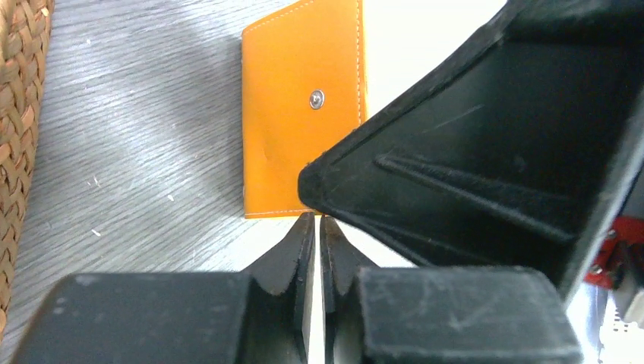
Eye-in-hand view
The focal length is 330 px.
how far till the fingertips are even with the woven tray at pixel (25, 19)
0.019 metres
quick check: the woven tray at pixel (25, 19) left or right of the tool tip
left
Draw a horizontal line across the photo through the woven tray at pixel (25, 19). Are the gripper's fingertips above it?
no
